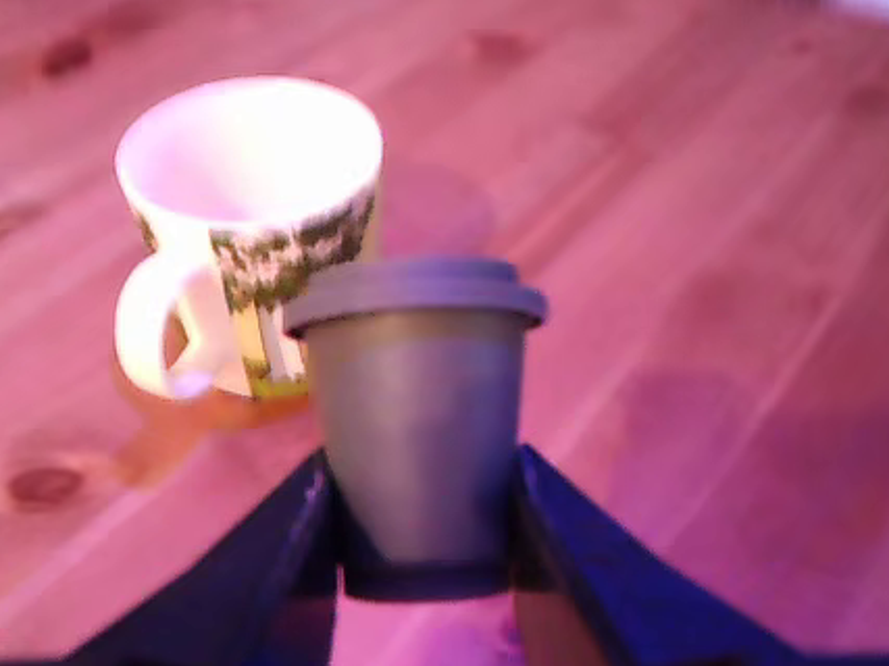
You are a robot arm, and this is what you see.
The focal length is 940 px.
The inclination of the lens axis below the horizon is 45 deg.
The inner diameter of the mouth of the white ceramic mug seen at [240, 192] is 76 millimetres.
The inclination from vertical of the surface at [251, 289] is 3 deg.
